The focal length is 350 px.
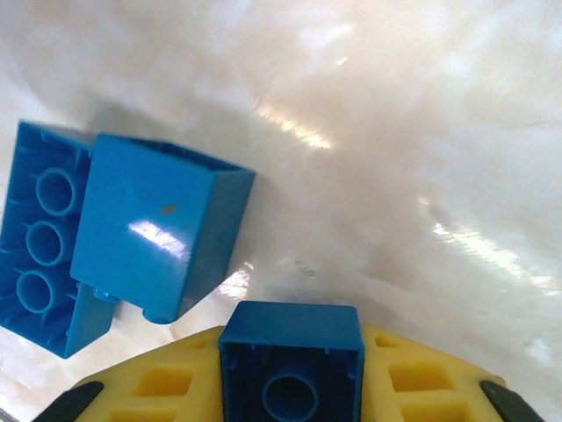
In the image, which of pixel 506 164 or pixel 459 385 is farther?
pixel 506 164

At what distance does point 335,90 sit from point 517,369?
95 millimetres

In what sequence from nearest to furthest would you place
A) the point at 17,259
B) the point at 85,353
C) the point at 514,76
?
1. the point at 514,76
2. the point at 17,259
3. the point at 85,353

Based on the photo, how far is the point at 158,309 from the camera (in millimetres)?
85

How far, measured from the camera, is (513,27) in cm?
8.7

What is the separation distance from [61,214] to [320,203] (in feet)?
0.246

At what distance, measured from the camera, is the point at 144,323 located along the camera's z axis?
0.402 ft

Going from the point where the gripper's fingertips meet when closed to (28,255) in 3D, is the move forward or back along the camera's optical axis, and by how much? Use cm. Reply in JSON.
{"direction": "forward", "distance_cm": 1.8}

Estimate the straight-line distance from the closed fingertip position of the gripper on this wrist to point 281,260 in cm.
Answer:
2.6

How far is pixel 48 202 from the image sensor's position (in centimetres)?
10.0

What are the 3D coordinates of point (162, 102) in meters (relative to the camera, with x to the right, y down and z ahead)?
(-0.038, -0.036, 0.111)

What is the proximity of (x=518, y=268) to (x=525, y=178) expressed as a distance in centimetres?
2.5

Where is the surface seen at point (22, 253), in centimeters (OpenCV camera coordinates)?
(-8.3, 1.2, 10.9)

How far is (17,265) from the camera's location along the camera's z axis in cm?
10.9

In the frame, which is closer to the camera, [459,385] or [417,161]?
[459,385]

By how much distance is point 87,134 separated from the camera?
11.4 cm

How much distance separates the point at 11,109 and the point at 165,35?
0.216 ft

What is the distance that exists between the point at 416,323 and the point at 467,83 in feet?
0.225

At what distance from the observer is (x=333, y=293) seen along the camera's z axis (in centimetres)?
10.6

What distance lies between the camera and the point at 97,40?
0.113 meters

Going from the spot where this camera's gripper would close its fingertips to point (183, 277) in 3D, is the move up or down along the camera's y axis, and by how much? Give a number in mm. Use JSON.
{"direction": "up", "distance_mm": 20}

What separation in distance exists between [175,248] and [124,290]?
0.019m

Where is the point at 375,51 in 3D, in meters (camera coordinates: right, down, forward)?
(0.026, -0.045, 0.095)

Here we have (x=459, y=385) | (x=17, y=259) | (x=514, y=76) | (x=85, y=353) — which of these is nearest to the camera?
(x=459, y=385)

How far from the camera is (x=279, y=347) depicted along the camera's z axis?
76mm

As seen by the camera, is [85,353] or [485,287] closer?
[485,287]

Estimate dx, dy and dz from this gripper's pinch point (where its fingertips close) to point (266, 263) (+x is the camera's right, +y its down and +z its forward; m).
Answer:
(-0.005, -0.020, 0.016)
